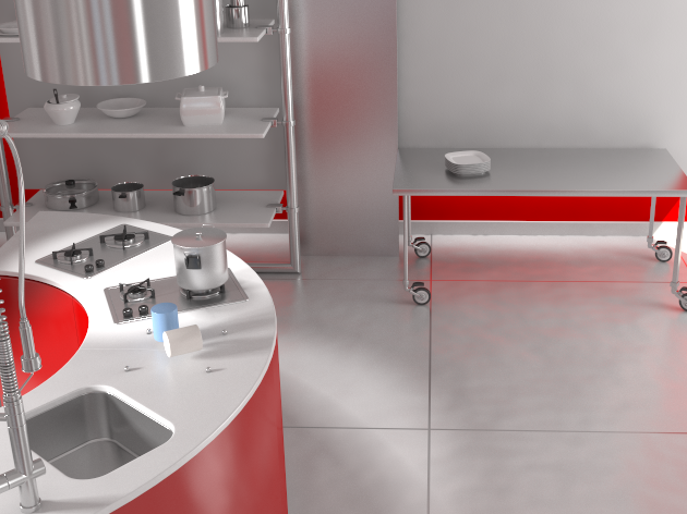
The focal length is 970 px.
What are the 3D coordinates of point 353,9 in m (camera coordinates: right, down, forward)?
(0.06, -1.37, 5.28)

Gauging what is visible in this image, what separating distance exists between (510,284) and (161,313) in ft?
9.33

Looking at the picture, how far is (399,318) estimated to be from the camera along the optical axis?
5.11 m

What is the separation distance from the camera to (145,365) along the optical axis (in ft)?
9.77

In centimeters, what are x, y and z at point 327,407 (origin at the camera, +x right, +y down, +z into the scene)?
(-7, 67, 435)

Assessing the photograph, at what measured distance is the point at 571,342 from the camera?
4813 mm

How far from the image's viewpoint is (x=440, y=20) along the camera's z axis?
17.5 ft

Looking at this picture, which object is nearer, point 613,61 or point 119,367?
point 119,367

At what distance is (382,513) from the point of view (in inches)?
145

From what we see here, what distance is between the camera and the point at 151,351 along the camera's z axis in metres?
3.06

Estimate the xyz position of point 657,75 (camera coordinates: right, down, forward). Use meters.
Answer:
(1.77, -1.02, 5.34)

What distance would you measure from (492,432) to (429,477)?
16.3 inches

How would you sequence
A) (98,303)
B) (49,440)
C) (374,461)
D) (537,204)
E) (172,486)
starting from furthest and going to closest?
(537,204) > (374,461) > (98,303) > (49,440) > (172,486)

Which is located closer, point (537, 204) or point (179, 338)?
point (179, 338)

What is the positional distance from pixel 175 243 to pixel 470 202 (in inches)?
121

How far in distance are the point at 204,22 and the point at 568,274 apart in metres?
3.08

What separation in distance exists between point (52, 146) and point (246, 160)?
1.17 m

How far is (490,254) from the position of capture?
19.2ft

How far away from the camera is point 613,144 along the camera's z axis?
218 inches

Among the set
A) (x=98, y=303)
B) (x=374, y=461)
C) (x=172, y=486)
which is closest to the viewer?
(x=172, y=486)

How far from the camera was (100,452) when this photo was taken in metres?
2.89

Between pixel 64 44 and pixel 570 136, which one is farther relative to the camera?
pixel 570 136

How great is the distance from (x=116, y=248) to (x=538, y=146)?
275 centimetres
